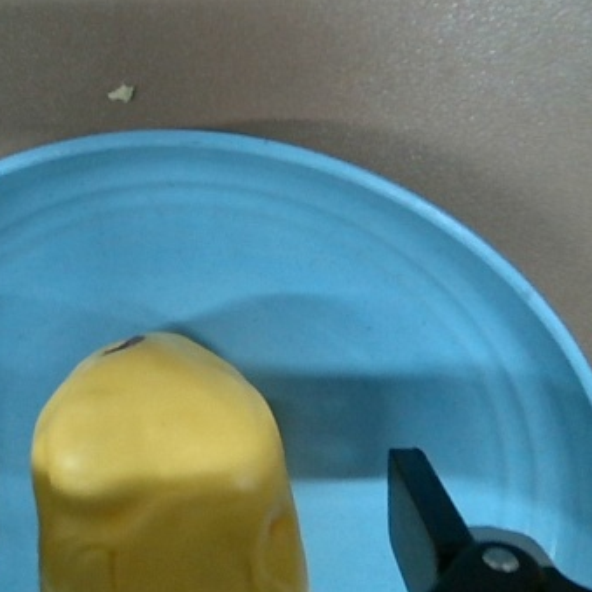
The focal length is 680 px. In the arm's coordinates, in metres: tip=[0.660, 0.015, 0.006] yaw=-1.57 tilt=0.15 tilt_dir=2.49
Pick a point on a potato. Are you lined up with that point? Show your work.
Potato: at (165, 488)
Going straight down, the gripper lands at: (190, 465)
Gap right in the picture ≈ -0.001 m
Gap up in the picture ≈ 0.014 m, ignoring height (the point only appears below the landing spot because of the viewpoint)
Picture right, in the arm's axes = (cos(yaw), sin(yaw)) = (cos(-1.57), sin(-1.57)) = (0.001, -1.000)
Picture up, in the arm's axes = (-sin(yaw), cos(yaw)) = (1.000, 0.001)
Move = gap right × picture right + gap up × picture up = -0.001 × (0.001, -1.000) + 0.014 × (1.000, 0.001) = (0.014, 0.001) m
New position = tip + move = (0.660, 0.015) + (0.014, 0.001) = (0.674, 0.016) m
Length of the move = √(0.014² + 0.001²) = 0.014 m
Lined up (within 0.02 m)? 0.014 < 0.02, so yes
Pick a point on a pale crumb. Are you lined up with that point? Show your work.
Pale crumb: at (121, 93)
Going straight down, the gripper lands at: (190, 465)
Gap right in the picture ≈ -0.016 m
Gap up in the picture ≈ 0.089 m
Picture right, in the arm's axes = (cos(yaw), sin(yaw)) = (cos(-1.57), sin(-1.57)) = (0.001, -1.000)
Picture up, in the arm's axes = (-sin(yaw), cos(yaw)) = (1.000, 0.001)
Move = gap right × picture right + gap up × picture up = -0.016 × (0.001, -1.000) + 0.089 × (1.000, 0.001) = (0.089, 0.016) m
New position = tip + move = (0.660, 0.015) + (0.089, 0.016) = (0.749, 0.031) m
Length of the move = √(0.089² + 0.016²) = 0.090 m
Lined up (within 0.02 m)? 0.090 ≥ 0.02, so no
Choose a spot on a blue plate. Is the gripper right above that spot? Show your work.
Blue plate: at (404, 271)
Going straight down, the gripper lands at: (190, 465)
Gap right in the picture ≈ 0.049 m
Gap up in the picture ≈ 0.049 m
Picture right, in the arm's axes = (cos(yaw), sin(yaw)) = (cos(-1.57), sin(-1.57)) = (0.001, -1.000)
Picture up, in the arm's axes = (-sin(yaw), cos(yaw)) = (1.000, 0.001)
Move = gap right × picture right + gap up × picture up = 0.049 × (0.001, -1.000) + 0.049 × (1.000, 0.001) = (0.049, -0.049) m
New position = tip + move = (0.660, 0.015) + (0.049, -0.049) = (0.709, -0.034) m
Length of the move = √(0.049² + (-0.049)²) = 0.069 m
Lined up (within 0.02 m)? 0.069 ≥ 0.02, so no
